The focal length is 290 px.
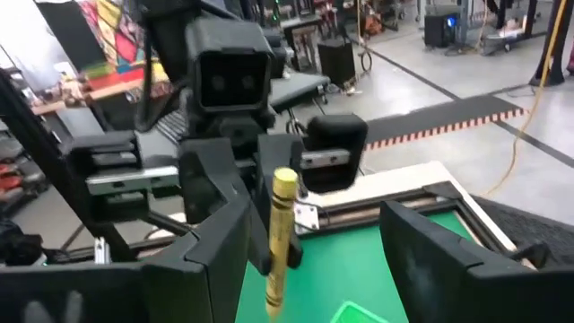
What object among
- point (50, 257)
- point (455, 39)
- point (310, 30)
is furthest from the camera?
point (455, 39)

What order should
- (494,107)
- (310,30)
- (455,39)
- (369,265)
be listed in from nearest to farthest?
(369,265)
(494,107)
(310,30)
(455,39)

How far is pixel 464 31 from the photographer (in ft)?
13.976

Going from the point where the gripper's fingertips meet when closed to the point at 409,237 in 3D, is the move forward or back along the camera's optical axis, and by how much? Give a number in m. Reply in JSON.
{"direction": "back", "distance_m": 0.028}

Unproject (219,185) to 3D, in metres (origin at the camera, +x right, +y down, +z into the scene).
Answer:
(-0.043, 0.014, 0.177)

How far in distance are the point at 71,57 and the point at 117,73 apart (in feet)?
4.540

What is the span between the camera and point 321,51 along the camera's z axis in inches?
144.32

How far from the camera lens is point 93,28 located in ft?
10.841

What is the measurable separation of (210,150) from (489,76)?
12.974 feet

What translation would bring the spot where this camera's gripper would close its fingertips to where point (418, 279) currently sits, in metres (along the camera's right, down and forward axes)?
(0.024, 0.013, -0.031)

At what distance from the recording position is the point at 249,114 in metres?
0.218

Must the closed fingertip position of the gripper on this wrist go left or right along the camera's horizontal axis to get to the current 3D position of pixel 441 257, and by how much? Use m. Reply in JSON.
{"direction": "right", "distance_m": 0.025}

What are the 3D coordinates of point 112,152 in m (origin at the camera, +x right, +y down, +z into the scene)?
(-0.117, -0.007, 0.190)

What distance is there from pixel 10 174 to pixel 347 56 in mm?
3992

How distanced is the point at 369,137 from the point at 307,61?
177.0cm

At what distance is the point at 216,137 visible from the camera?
20.6cm

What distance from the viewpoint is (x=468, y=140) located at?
90.70 inches

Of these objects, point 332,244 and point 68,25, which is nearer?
point 332,244

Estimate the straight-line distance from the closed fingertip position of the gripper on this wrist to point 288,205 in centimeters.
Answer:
2.2

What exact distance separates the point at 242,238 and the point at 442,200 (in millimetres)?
615

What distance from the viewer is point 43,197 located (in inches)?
122.33

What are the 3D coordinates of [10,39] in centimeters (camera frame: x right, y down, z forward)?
(-302.3, -133.7, 310.4)

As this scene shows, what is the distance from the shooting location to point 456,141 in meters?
2.337

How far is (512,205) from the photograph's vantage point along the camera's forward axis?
166.1 cm

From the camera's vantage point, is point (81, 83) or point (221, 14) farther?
point (81, 83)

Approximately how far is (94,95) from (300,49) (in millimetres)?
2549

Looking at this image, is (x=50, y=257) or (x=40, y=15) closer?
(x=50, y=257)
